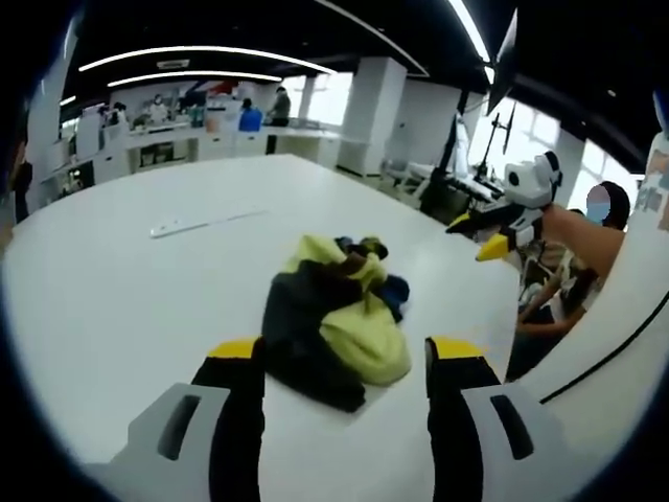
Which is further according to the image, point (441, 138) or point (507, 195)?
point (441, 138)

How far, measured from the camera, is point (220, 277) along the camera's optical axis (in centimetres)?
28.9

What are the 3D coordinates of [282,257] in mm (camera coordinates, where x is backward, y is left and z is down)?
(-363, 103, 20)

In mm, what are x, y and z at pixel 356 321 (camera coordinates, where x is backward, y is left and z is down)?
(-226, -14, 80)

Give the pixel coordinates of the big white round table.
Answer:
[125, 303]

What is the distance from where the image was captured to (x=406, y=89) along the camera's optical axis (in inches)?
152.12

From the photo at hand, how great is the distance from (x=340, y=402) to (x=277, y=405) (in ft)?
0.203

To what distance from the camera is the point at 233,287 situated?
28.1cm

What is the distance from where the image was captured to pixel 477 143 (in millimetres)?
3362

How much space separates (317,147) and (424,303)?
2.893 m

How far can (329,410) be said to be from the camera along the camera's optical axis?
171 mm

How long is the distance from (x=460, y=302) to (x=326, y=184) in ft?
1.910

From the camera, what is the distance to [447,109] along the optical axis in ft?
11.443

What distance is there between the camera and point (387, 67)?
3.117m

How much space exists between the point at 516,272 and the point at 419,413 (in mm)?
549

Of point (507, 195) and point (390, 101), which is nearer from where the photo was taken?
point (507, 195)

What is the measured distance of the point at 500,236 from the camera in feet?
0.787

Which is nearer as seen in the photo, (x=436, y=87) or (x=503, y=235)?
(x=503, y=235)
